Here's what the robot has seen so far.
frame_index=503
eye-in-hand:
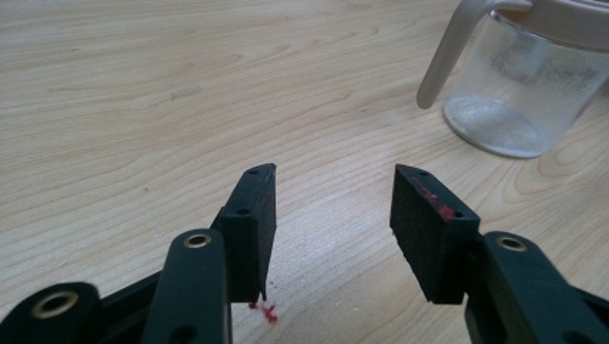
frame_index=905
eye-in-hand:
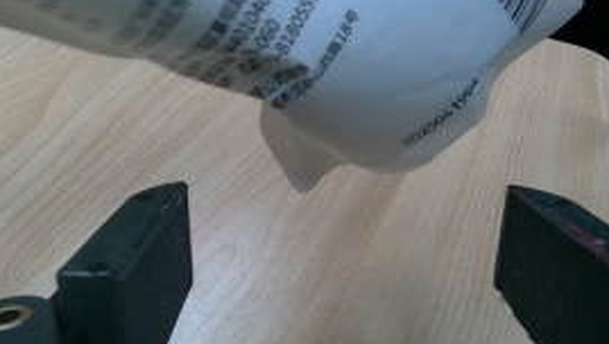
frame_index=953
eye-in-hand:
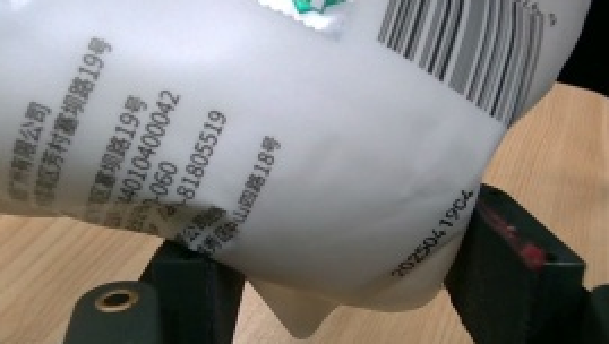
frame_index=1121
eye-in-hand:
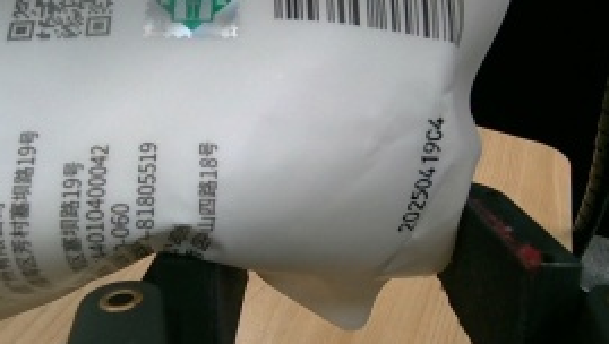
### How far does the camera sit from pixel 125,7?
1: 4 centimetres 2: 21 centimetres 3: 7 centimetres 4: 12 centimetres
3: 7 centimetres

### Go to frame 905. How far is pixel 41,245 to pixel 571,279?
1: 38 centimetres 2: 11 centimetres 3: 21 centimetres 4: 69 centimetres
3: 21 centimetres

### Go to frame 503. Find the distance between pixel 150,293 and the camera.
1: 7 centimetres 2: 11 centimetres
1: 7 centimetres

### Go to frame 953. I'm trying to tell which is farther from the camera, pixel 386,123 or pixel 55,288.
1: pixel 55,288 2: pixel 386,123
1: pixel 55,288

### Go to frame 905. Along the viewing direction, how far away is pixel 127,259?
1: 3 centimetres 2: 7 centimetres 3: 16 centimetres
2: 7 centimetres

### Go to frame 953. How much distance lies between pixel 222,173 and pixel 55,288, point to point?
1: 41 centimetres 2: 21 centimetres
2: 21 centimetres

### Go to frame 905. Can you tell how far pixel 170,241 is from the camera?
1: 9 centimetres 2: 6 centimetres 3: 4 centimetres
1: 9 centimetres

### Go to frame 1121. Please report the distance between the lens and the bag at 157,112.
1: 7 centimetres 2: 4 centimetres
1: 7 centimetres

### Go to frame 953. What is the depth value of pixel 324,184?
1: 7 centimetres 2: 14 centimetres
1: 7 centimetres

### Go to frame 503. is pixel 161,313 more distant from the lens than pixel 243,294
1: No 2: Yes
1: No

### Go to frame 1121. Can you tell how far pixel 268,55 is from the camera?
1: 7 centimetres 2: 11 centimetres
1: 7 centimetres

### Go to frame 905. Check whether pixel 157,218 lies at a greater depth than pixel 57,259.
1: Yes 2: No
2: No

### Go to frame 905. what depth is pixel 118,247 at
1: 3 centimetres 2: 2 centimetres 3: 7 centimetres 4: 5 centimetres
3: 7 centimetres

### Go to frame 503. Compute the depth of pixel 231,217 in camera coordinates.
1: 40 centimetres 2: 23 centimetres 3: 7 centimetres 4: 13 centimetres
3: 7 centimetres

